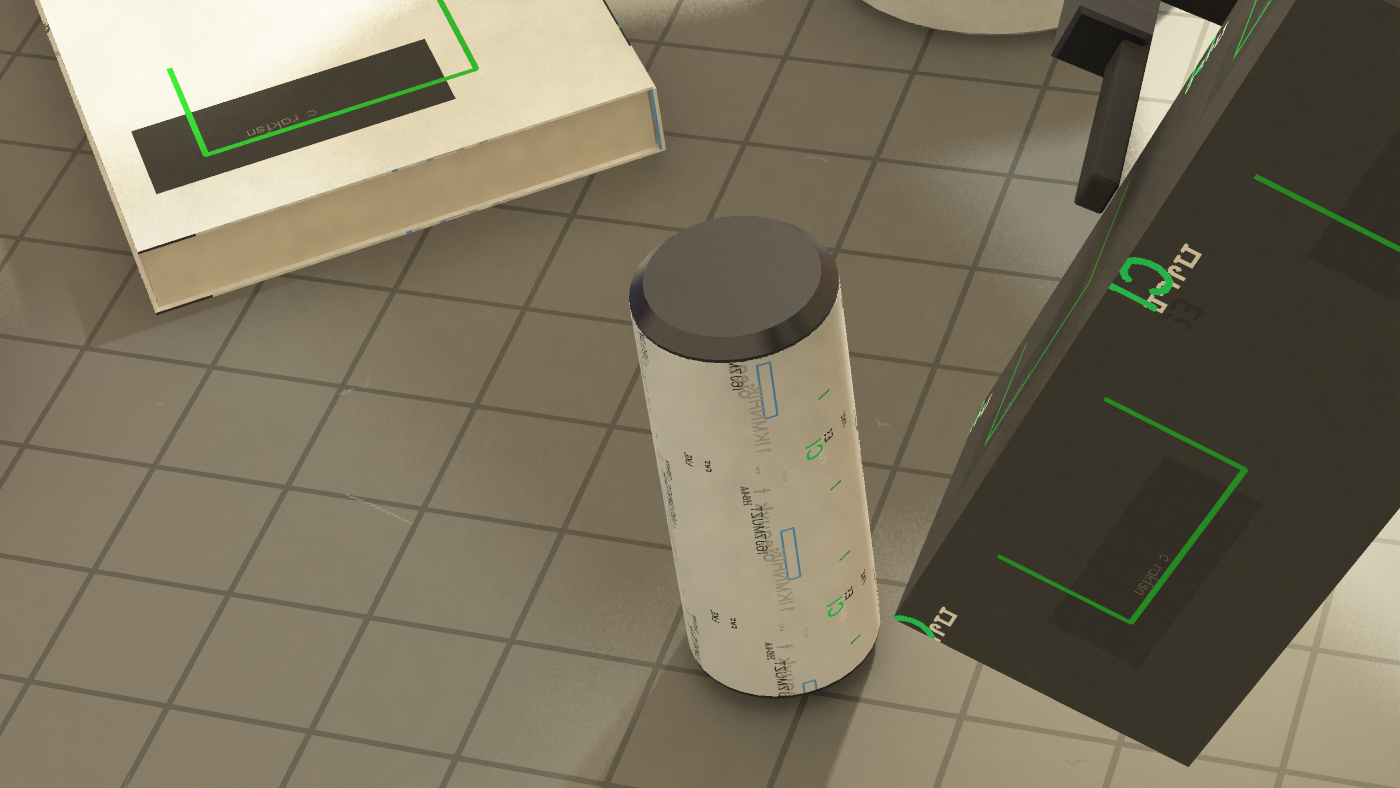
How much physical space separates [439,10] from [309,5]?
0.044 m

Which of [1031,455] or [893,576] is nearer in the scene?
[1031,455]

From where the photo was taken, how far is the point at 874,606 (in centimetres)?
100.5

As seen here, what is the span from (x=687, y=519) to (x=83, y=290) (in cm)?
28.1

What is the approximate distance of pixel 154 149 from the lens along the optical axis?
1.166 meters

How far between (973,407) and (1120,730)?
0.954ft

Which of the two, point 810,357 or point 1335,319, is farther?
point 810,357

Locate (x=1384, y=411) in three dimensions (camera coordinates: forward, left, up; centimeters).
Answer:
(70.2, -12.9, -0.3)

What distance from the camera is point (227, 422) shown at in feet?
3.644

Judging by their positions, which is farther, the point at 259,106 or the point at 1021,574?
the point at 259,106

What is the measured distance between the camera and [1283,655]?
3.270ft

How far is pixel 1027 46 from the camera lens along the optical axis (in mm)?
1194

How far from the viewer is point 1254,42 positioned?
669 millimetres

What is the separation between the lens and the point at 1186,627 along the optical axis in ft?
2.510

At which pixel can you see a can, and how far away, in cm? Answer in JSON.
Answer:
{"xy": [758, 453], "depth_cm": 93.7}

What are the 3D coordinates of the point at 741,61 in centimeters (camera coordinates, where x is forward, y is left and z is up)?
(120.5, -1.3, 10.8)

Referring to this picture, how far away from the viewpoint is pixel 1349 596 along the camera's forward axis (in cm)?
100.9

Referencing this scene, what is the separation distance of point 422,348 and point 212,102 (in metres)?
0.119
